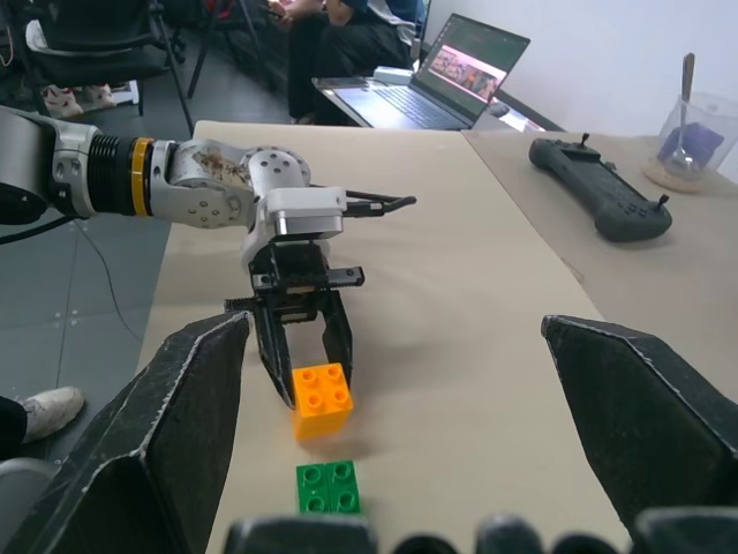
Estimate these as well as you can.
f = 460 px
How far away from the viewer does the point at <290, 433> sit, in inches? 11.5 in
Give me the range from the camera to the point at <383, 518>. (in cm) 25.9 cm
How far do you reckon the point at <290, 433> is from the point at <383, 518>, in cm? 7.7 cm
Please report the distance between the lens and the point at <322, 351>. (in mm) 348 mm
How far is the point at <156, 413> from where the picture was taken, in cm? 6.2 cm
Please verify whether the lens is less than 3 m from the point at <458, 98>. yes
